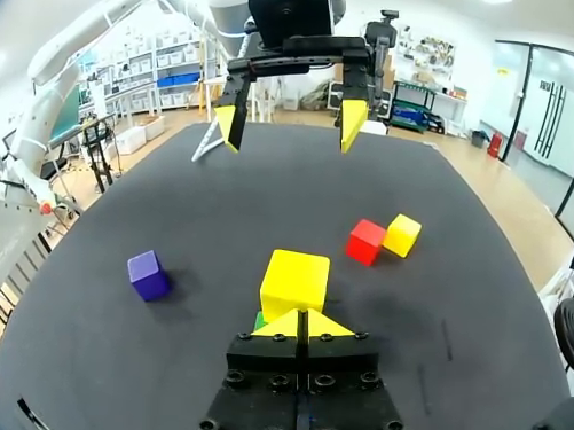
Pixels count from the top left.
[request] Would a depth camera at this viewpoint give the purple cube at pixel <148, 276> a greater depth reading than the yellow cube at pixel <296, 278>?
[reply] Yes
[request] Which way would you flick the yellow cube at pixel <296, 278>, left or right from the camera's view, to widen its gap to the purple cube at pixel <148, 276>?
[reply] Right
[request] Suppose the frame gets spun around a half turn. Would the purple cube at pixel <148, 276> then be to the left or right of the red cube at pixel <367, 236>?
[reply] Right
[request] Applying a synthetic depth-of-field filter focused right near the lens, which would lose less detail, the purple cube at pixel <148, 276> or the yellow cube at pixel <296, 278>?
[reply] The yellow cube
